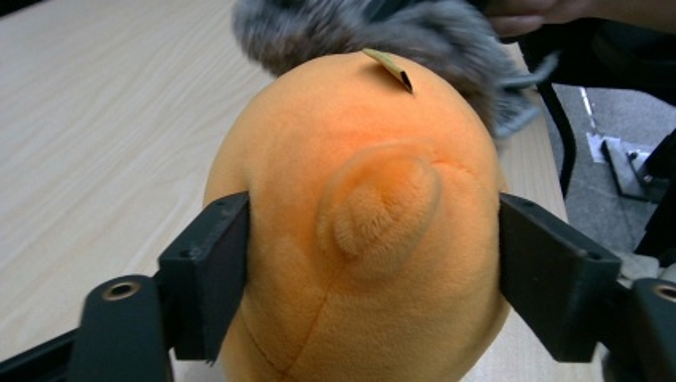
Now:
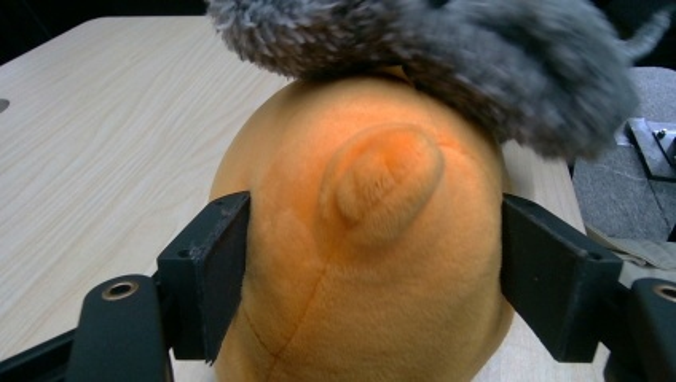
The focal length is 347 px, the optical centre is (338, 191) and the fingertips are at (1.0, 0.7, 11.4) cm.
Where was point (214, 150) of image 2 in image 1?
[216, 129]
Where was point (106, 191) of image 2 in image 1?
[104, 160]
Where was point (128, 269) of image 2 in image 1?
[127, 239]
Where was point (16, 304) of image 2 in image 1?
[9, 266]
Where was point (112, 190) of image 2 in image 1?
[111, 159]
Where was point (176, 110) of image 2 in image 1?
[177, 86]
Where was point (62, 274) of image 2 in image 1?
[59, 239]
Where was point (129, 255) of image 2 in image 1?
[129, 224]
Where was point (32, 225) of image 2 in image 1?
[26, 188]
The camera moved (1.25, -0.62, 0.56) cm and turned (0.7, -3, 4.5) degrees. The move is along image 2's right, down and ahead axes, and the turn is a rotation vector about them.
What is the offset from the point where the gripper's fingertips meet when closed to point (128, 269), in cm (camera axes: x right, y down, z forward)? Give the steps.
Same point in image 1: (127, 239)
Lens distortion: small
Without the rotation = (127, 239) rotated by (-0.7, 3, -4.5) degrees = (155, 257)
Disparity in x = 155 - 128 = 27 px
Pixels from centre = 155 - 338 = -183 px
Depth = (focal length · move right - pixels from centre · move ahead) / disparity = (347 · 1.25 - (-183) · 0.56) / 27 = (433.75 - (-102.48)) / 27 = 536.23 / 27 = 19.9 cm
Right of the camera = (x - centre x) · depth / focal length = (128 - 338) · 19.9 / 347 = -12.0 cm
Down from the camera = (y - centre y) · depth / focal length = (269 - 191) · 19.9 / 347 = 4.5 cm
Offset = (right, down, depth) - fingertips = (-12.0, 4.5, 19.9) - (1.0, 0.7, 11.4) = (-13.0, 3.8, 8.5) cm
Between the fingers? no
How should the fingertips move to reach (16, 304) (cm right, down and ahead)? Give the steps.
Same point in image 1: (9, 266)
Lens distortion: small
Without the rotation = (9, 266) rotated by (-0.7, 3, -4.5) degrees = (48, 291)
Disparity in x = 48 - 16 = 32 px
Pixels from centre = 48 - 338 = -290 px
Depth = (focal length · move right - pixels from centre · move ahead) / disparity = (347 · 1.25 - (-290) · 0.56) / 32 = (433.75 - (-162.4)) / 32 = 596.15 / 32 = 18.6 cm
Right of the camera = (x - centre x) · depth / focal length = (16 - 338) · 18.6 / 347 = -17.3 cm
Down from the camera = (y - centre y) · depth / focal length = (304 - 191) · 18.6 / 347 = 6.1 cm
Offset = (right, down, depth) - fingertips = (-17.3, 6.1, 18.6) - (1.0, 0.7, 11.4) = (-18.3, 5.4, 7.2) cm
Between the fingers? no
